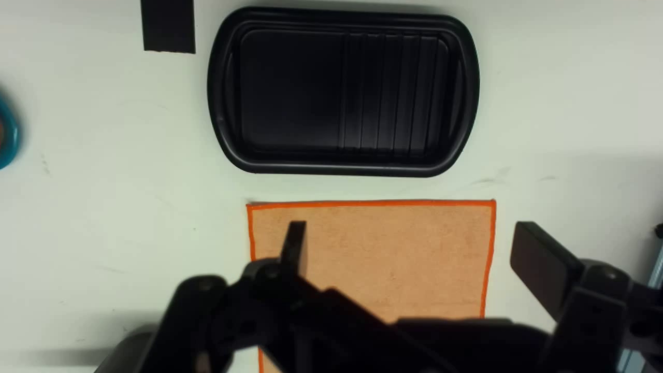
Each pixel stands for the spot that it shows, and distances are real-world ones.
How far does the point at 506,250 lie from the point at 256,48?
35.7 cm

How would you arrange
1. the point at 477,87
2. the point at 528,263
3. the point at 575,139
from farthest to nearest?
the point at 575,139, the point at 477,87, the point at 528,263

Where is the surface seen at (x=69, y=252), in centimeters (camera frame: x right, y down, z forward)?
(-30.0, 7.3, 43.3)

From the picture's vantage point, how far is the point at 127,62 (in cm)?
37.6

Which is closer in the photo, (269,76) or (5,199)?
(269,76)

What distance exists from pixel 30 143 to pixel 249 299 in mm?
415

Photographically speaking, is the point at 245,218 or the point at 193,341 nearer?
the point at 193,341

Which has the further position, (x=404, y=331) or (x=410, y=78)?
(x=410, y=78)

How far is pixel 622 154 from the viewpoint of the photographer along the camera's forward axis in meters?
0.417

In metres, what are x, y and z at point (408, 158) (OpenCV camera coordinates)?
(0.079, -0.031, 0.400)

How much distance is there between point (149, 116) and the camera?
39.2 cm

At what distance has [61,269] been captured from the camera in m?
0.439

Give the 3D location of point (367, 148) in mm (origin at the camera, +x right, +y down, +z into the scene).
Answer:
(36, -42, 403)

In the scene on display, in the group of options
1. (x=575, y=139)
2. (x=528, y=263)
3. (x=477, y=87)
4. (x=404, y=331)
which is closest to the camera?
(x=404, y=331)

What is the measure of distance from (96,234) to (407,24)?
0.400 m

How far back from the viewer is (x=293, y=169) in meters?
0.385

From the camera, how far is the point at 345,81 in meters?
0.383

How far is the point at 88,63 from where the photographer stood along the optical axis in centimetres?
37.5

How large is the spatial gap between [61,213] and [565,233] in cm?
57.2

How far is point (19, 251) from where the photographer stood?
0.432 m

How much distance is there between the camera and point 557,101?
39.9 centimetres

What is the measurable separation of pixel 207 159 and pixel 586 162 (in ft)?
1.356

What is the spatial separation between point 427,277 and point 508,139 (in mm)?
182
